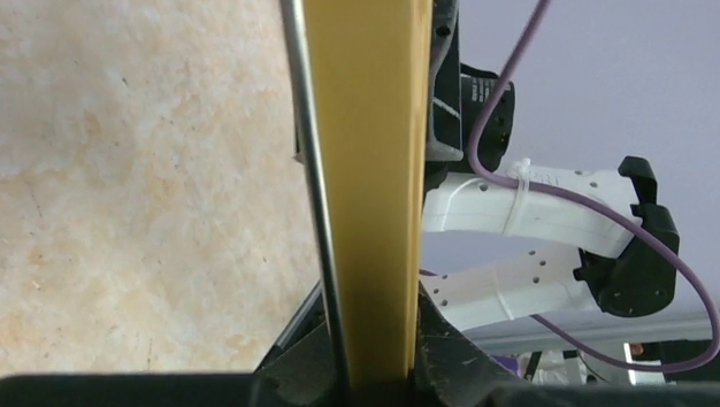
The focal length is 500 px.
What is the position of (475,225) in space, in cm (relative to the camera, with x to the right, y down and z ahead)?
(9.8, 1.9, 41.4)

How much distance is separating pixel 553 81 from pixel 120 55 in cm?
57.0

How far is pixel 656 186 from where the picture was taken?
422mm

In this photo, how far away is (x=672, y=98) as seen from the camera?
2.238 feet

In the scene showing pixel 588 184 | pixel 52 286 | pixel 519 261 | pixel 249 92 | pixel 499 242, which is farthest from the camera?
pixel 499 242

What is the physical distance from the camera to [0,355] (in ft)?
0.98

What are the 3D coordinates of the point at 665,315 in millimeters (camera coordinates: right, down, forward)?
(469, 172, 728)

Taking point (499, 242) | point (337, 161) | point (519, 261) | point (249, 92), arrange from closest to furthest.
point (337, 161) → point (519, 261) → point (249, 92) → point (499, 242)

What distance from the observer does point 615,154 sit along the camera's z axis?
28.79 inches

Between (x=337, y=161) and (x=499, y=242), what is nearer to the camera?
(x=337, y=161)

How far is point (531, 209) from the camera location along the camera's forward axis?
400 mm

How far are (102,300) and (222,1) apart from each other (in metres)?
0.38

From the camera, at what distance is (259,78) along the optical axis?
638mm

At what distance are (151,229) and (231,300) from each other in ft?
0.40

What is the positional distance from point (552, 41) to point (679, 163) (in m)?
0.26

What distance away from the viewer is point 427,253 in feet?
2.98

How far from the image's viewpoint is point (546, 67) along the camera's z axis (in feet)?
2.36

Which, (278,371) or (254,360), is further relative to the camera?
(254,360)

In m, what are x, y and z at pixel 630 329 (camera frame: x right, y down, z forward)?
(0.416, 0.193, 0.732)

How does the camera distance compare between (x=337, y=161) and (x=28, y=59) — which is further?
(x=28, y=59)

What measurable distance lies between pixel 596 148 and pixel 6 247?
2.374 ft

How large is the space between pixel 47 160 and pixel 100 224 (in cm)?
5.7

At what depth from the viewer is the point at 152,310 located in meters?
0.41
